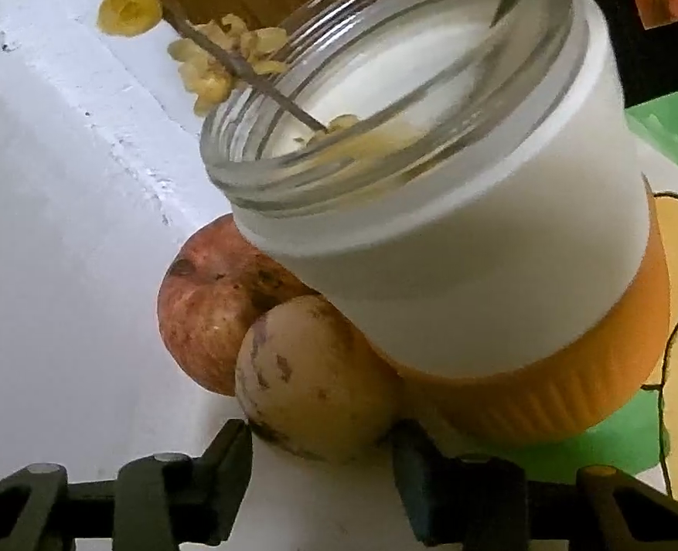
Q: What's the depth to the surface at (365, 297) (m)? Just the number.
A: 0.102
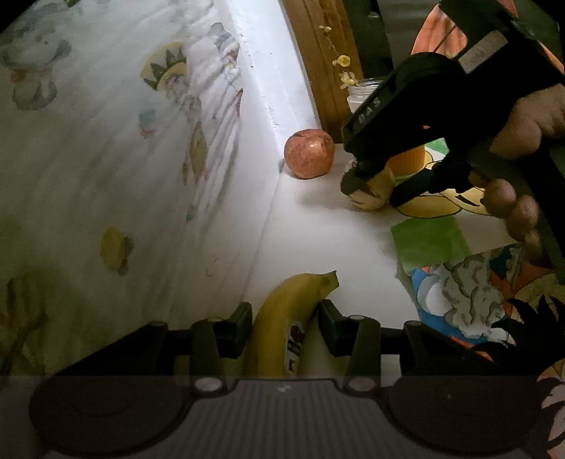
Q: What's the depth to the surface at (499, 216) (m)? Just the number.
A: 0.098
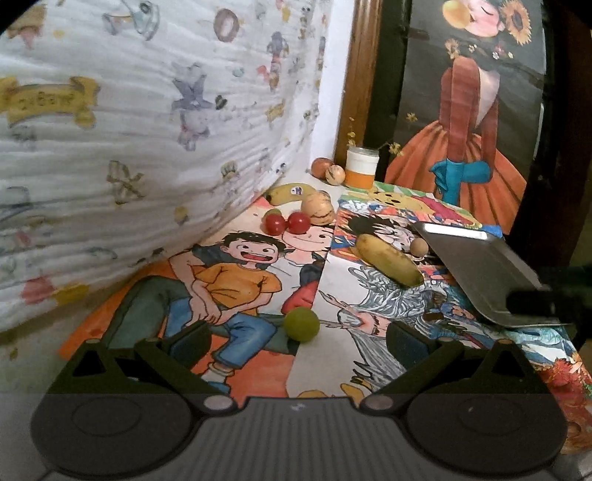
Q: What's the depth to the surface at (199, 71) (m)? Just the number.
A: 0.174
